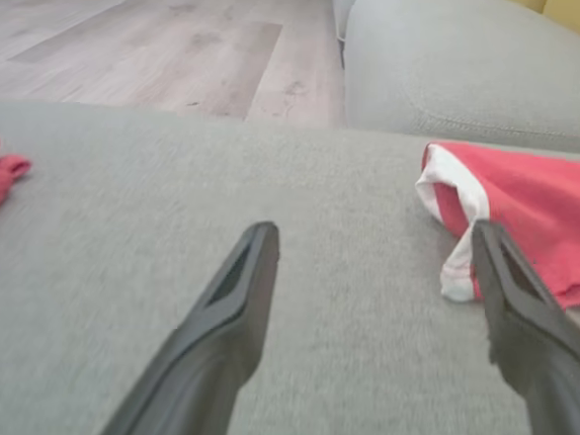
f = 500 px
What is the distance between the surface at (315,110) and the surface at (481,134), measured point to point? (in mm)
880 millimeters
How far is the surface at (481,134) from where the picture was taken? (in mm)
585 millimeters
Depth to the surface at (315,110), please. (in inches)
56.1 inches
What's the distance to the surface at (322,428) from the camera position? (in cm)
18.8 centimeters
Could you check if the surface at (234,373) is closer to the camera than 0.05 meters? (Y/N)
N
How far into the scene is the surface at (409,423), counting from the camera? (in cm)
18.8 centimeters
